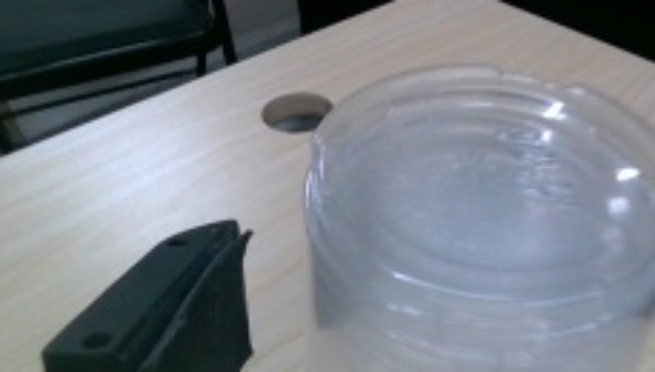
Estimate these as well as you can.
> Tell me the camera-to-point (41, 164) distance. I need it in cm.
~40.0 centimetres
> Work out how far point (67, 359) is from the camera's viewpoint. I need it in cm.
~6.8 centimetres
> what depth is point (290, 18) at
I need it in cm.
~180.6 centimetres
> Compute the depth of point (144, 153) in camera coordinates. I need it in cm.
~40.4 centimetres
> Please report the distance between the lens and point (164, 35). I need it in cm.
~104.8 centimetres
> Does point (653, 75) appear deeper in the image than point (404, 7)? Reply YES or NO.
NO
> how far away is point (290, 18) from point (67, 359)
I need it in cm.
~180.7 centimetres
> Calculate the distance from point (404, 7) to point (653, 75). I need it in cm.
~22.1 centimetres
